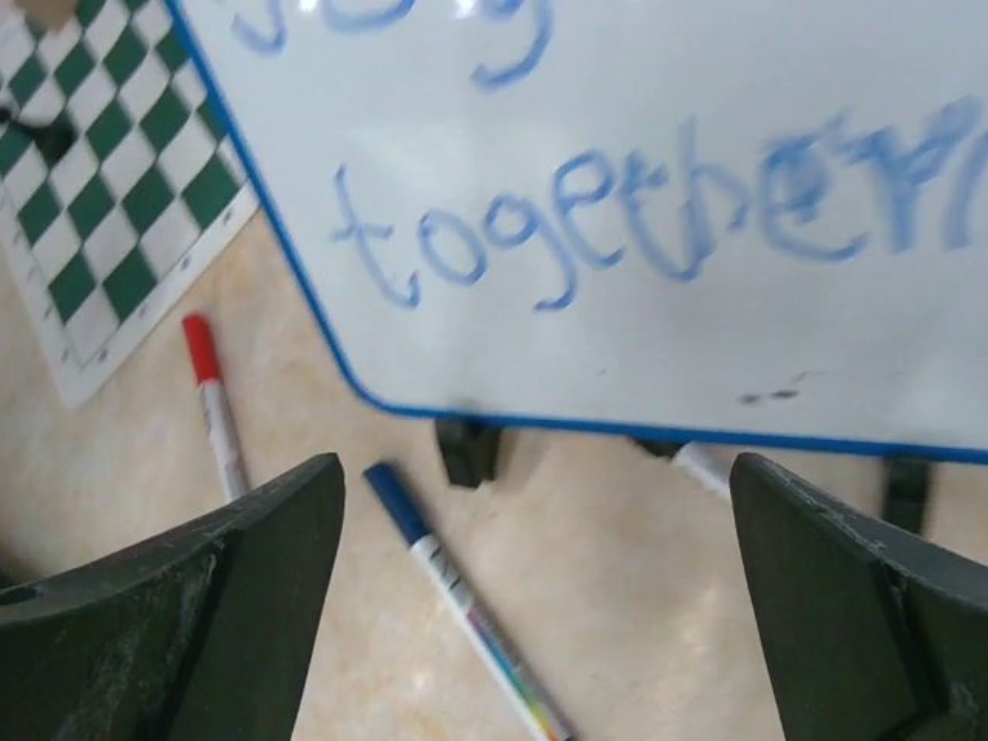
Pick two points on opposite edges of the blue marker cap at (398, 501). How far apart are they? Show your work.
Actual size ≈ 3.7 cm
Edge pixels: (375, 465), (421, 537)
Size in pixels = √((421 − 375)² + (537 − 465)²) = 85 px
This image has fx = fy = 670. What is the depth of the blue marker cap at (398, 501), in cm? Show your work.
Distance from the camera = focal length × actual size ÷ size in pixels = 670 × 3.7 ÷ 85 = 29.2 cm
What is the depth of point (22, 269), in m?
0.429
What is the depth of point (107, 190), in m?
0.409
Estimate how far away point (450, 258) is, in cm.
21.3
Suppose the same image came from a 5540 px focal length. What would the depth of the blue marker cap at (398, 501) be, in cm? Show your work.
Distance from the camera = focal length × actual size ÷ size in pixels = 5540 × 3.7 ÷ 85 = 241.2 cm
